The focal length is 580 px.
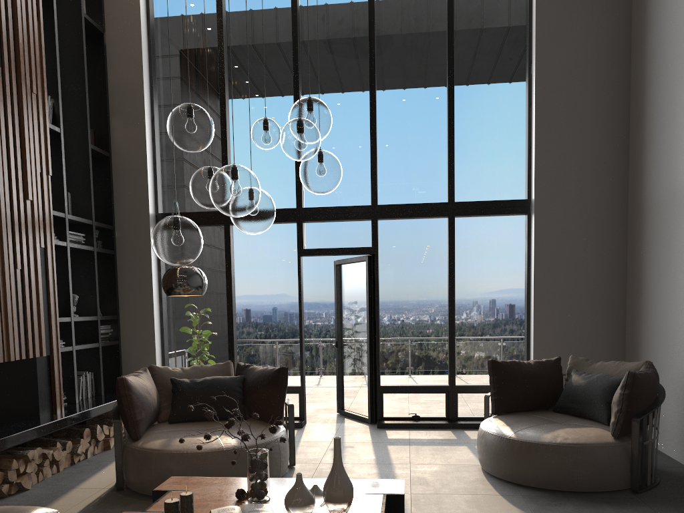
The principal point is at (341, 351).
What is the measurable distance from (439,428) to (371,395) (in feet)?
2.89

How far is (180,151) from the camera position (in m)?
6.88

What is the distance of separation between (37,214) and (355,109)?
3540 mm

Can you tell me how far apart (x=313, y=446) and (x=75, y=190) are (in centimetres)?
373

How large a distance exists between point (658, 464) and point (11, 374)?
5.56 metres

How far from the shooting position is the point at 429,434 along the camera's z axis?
247 inches

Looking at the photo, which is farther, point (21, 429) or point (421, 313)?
point (421, 313)

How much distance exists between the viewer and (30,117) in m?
4.97

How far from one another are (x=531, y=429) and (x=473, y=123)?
3.69 meters

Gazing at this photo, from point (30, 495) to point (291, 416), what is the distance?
210cm

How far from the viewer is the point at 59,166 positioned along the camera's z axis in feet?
18.8

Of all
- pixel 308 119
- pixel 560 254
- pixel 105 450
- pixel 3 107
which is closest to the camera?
pixel 308 119

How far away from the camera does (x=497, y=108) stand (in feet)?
21.2

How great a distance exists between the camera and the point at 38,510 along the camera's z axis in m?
3.02

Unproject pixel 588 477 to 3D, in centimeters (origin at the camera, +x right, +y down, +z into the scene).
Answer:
(177, 90, 420)

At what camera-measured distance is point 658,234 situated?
17.7ft

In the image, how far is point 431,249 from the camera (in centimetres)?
665

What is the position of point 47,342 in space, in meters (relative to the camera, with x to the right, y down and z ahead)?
(-2.63, -0.08, 5.23)

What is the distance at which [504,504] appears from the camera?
160 inches

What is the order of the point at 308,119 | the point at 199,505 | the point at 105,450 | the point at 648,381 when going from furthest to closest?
the point at 105,450
the point at 648,381
the point at 199,505
the point at 308,119

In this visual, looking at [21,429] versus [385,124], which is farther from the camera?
[385,124]

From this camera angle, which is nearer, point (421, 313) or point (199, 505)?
point (199, 505)

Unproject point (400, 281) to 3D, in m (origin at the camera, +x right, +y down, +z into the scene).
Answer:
(0.67, -0.81, 6.72)
